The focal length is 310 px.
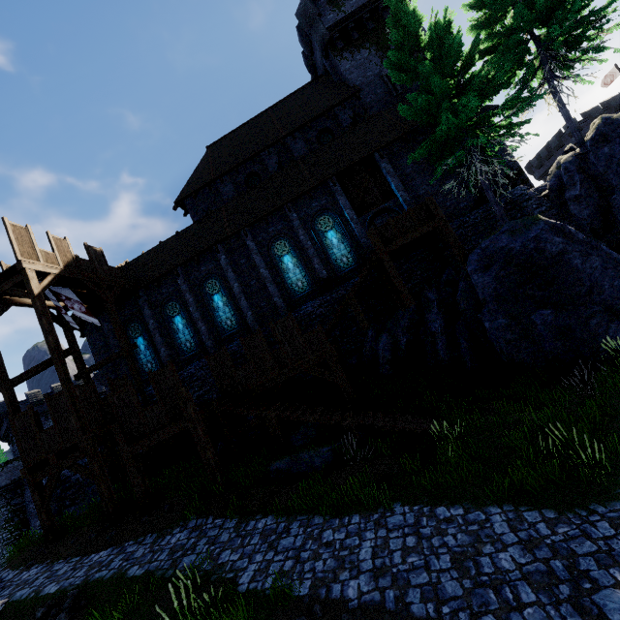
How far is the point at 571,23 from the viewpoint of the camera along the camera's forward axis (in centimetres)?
1376

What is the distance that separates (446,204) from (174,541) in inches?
748

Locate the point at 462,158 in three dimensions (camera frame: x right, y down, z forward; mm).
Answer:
(6879, -6835, 13977)

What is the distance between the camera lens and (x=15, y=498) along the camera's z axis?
3603 cm

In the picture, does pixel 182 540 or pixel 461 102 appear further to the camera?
pixel 461 102

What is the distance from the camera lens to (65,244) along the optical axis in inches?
635

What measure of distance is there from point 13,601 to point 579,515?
14758 millimetres

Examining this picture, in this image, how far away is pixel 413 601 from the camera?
5.28 m

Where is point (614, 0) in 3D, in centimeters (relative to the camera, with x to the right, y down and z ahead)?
(1216, -1236, 1238)

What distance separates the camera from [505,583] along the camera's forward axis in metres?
5.07

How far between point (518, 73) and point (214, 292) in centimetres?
2093

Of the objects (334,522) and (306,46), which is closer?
(334,522)

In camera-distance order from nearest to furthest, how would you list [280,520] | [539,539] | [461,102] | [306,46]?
[539,539]
[280,520]
[461,102]
[306,46]

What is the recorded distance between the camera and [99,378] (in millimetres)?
44750

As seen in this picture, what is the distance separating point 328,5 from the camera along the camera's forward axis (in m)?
22.0

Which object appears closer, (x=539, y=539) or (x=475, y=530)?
(x=539, y=539)

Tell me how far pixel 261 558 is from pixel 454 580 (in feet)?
14.8

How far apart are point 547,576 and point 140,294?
21.5 metres

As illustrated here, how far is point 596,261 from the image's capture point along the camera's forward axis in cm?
1108

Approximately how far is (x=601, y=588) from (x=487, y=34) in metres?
21.2

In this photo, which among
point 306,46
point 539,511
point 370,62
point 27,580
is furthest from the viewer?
point 306,46

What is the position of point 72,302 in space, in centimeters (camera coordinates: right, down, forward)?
(-1197, -37, 1560)

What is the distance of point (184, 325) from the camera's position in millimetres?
19625
